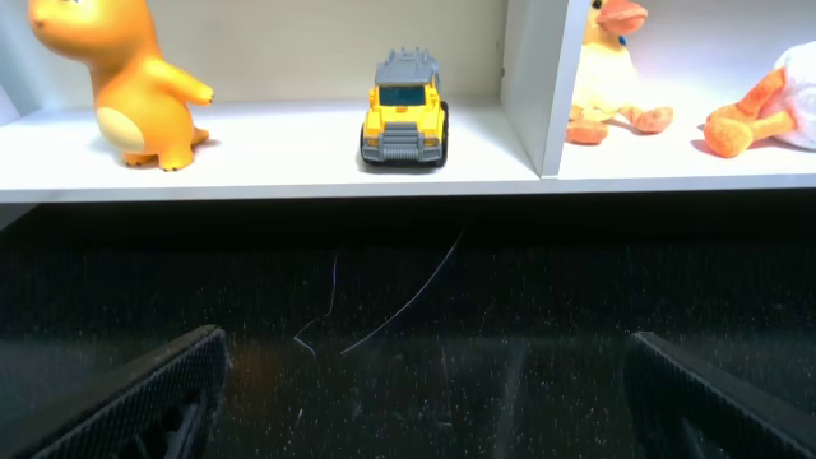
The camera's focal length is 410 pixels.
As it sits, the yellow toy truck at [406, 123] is 3 inches tall.
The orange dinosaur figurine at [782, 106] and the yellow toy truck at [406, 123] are 11 inches apart.
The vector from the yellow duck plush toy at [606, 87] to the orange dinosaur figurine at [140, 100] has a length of 14 inches.
